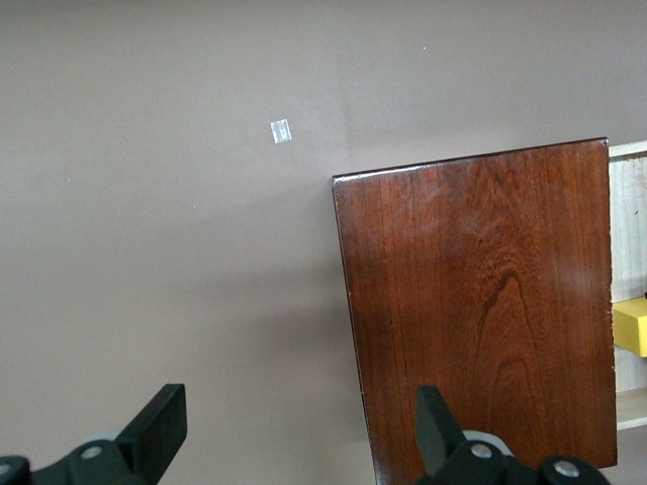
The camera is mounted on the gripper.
Q: does the gripper need to shift right to line up with the box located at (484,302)
Answer yes or no.
A: yes
Q: How far must I push the gripper forward so the fingertips line up with the box (cm)?
A: 21.4
